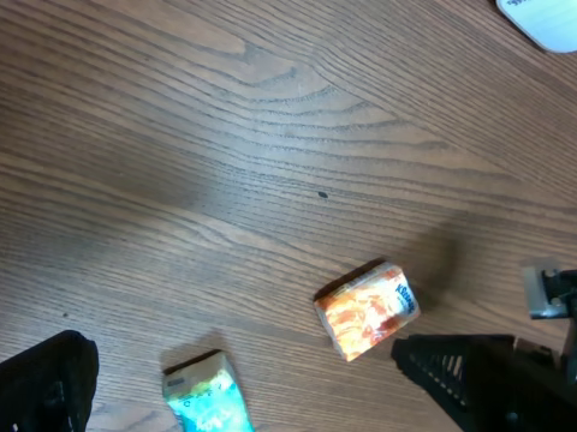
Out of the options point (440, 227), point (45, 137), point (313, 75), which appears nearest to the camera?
point (45, 137)

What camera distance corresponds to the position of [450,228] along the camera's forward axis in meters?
0.35

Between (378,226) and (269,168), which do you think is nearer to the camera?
(269,168)

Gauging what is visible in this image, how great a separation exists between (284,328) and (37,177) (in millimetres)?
210

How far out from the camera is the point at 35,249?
0.25 metres

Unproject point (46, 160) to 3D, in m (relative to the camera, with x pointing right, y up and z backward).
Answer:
(-0.152, 0.035, -0.239)

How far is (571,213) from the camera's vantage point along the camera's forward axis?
0.40m

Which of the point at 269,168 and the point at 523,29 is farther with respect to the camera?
the point at 523,29

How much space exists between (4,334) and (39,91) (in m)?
0.16

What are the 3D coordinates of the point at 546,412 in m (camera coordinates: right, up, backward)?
(0.045, -0.035, -0.069)

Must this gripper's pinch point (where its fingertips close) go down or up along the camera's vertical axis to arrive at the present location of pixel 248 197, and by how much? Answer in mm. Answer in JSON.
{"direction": "up", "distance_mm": 48}

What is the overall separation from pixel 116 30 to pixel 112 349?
8.58 inches

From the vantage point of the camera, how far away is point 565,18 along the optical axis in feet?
0.96

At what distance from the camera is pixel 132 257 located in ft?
0.88

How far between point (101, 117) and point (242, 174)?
9.9 cm

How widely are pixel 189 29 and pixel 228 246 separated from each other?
0.15 m

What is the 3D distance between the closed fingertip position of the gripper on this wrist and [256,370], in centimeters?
24.6

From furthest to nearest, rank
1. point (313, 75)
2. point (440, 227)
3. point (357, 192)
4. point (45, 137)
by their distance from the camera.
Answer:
point (440, 227) > point (357, 192) > point (313, 75) > point (45, 137)

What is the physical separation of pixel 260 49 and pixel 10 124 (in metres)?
0.16

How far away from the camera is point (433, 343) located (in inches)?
11.25

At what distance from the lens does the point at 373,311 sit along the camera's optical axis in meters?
0.32

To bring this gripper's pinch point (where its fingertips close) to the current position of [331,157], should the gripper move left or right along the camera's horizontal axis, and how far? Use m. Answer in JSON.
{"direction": "right", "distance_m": 0.036}

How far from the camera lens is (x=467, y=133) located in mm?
334

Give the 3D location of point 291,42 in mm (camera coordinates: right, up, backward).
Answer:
(2, 121, -271)

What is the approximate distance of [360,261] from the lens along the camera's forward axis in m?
0.33

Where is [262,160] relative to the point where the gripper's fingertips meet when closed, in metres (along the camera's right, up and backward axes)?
(-0.015, 0.074, -0.188)

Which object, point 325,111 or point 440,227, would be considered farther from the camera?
point 440,227
